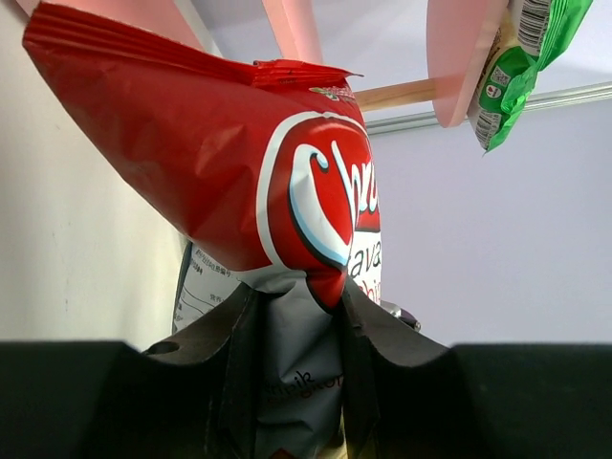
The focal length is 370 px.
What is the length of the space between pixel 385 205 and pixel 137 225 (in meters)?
0.66

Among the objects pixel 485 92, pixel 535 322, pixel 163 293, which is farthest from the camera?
pixel 535 322

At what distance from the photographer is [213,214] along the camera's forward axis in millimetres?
100

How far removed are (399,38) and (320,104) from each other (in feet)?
2.27

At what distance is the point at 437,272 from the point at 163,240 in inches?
25.25

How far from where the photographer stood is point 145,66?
0.09m

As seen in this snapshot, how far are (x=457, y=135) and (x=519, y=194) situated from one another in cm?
20.8

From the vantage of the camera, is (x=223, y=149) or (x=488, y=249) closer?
(x=223, y=149)

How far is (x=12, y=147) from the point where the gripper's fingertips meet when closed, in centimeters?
23.9

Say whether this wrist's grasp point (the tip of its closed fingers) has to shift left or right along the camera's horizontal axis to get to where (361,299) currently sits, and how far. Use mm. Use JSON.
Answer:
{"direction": "right", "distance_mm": 18}

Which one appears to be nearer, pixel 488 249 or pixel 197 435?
pixel 197 435

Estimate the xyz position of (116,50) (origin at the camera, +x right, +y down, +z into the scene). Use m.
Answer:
(-0.047, -0.045, 0.090)

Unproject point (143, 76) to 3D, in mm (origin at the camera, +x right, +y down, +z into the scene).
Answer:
(-41, -39, 92)

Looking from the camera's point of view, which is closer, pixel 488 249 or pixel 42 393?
pixel 42 393

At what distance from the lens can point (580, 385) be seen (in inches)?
1.27

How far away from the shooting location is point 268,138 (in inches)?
4.01

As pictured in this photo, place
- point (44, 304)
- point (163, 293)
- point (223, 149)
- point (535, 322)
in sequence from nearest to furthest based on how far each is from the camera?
point (223, 149) < point (44, 304) < point (163, 293) < point (535, 322)

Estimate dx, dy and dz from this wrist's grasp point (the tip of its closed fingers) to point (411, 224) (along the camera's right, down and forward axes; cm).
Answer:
(25.4, -4.1, 75.3)

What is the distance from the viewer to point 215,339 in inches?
3.17

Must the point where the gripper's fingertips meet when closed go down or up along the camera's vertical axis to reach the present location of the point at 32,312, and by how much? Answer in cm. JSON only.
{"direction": "down", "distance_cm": 3.5}

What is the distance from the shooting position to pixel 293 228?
4.03 inches

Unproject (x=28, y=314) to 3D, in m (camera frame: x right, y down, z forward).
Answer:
(-0.190, 0.055, 0.250)

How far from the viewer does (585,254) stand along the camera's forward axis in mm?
790

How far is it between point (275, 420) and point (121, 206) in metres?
0.31

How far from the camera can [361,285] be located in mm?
143

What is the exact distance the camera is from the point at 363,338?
8.4 cm

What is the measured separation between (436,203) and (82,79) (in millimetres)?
894
